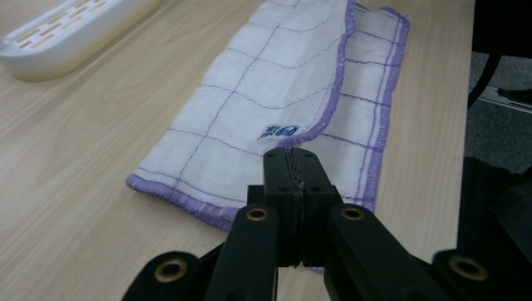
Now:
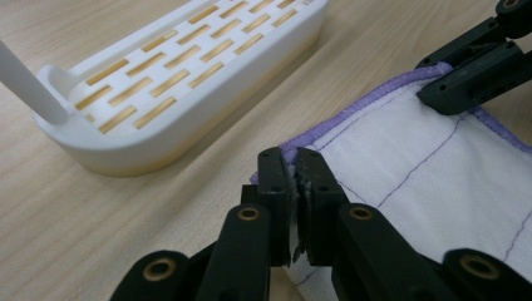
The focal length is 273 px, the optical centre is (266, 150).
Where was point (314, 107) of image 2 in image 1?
[153, 36]
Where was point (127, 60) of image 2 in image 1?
[38, 29]
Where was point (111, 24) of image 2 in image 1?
[28, 19]
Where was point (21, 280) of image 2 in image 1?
out of view
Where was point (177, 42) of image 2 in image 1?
[68, 17]
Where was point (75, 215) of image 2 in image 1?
[19, 98]
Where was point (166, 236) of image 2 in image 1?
[69, 97]
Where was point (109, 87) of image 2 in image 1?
[29, 41]
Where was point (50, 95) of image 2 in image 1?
out of view
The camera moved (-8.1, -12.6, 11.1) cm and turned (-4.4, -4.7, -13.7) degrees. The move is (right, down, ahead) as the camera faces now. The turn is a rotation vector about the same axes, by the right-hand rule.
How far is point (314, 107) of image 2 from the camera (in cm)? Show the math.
In image 1: (153, 36)
Lens distortion: small
With the camera's turn undone = (153, 36) rotated by (4.4, 4.7, 13.7) degrees = (207, -7)
Disparity in y = -7 - 107 = -114 px
Pixels from centre = -7 - 150 = -157 px
Depth = (focal length * move down - pixels from centre * move ahead) / disparity = (273 * (-12.6) - (-157) * 11.1) / (-114) = (-3439.8 - (-1742.7)) / (-114) = -1697.1 / (-114) = 14.9 cm
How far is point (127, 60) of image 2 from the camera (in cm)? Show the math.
In image 1: (38, 29)
Lens distortion: small
With the camera's turn undone = (38, 29) rotated by (4.4, 4.7, 13.7) degrees = (101, -37)
Disparity in y = -37 - 60 = -97 px
Pixels from centre = -37 - 150 = -187 px
Depth = (focal length * move down - pixels from centre * move ahead) / disparity = (273 * (-12.6) - (-187) * 11.1) / (-97) = (-3439.8 - (-2075.7)) / (-97) = -1364.1 / (-97) = 14.1 cm
